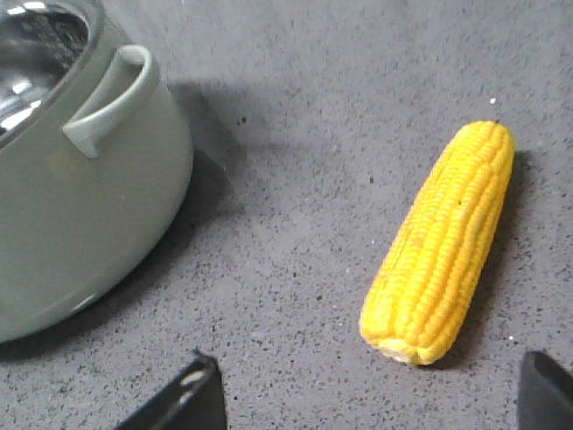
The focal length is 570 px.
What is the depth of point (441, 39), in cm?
47.9
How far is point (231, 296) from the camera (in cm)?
36.8
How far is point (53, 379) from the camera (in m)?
0.363
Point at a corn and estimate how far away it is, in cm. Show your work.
Pixel: (417, 302)
Opposite edges: (403, 221), (485, 259)
Size in the image = √((485 - 403)² + (259 - 221)²) = 90 px
Actual size ≈ 4.8 cm
Distance = focal length × actual size / size in the image = 570 × 4.8 / 90 = 30.4 cm
